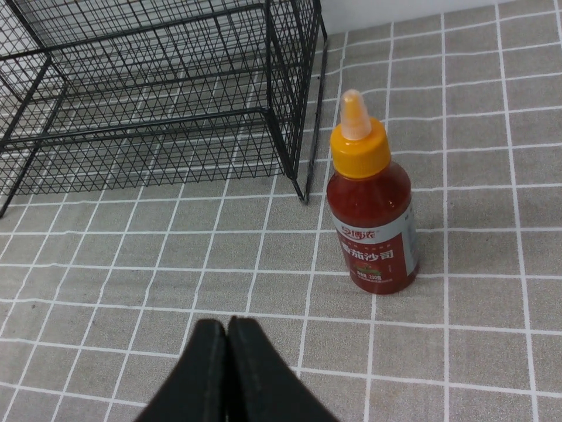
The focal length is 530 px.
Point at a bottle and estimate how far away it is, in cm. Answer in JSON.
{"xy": [370, 182], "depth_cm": 31.5}
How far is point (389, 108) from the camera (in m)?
0.50
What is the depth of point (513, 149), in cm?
42.7
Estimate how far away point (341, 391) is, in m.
0.37
